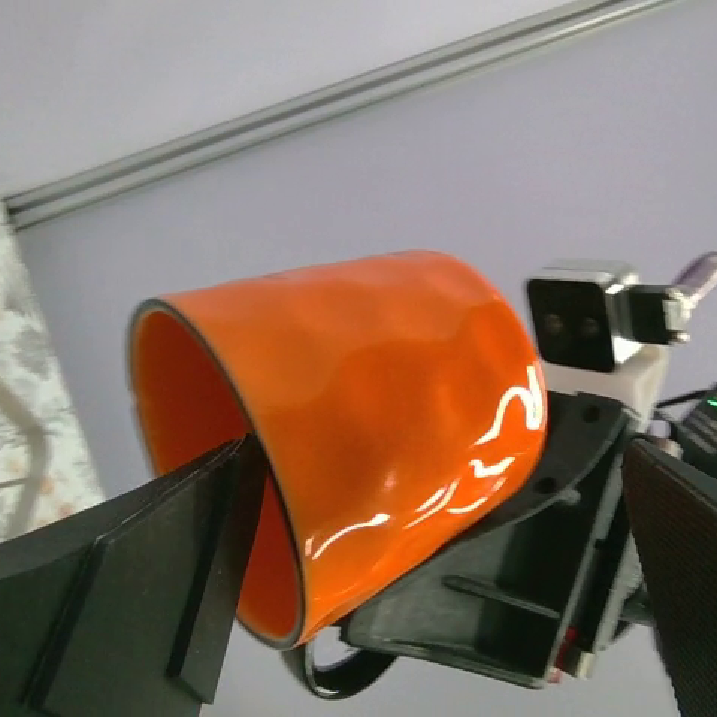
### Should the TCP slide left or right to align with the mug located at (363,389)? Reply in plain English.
Compared with the jaws, the mug located at (363,389) is off to the left.

